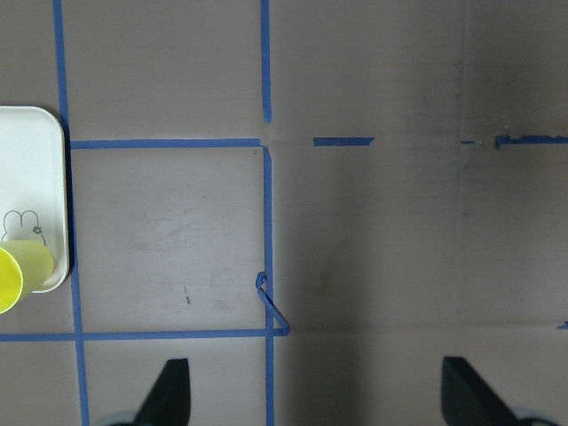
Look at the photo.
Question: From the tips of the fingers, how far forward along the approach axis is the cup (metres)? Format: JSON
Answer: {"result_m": 0.278}

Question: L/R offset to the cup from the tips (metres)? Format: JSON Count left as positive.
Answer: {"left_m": 0.291}

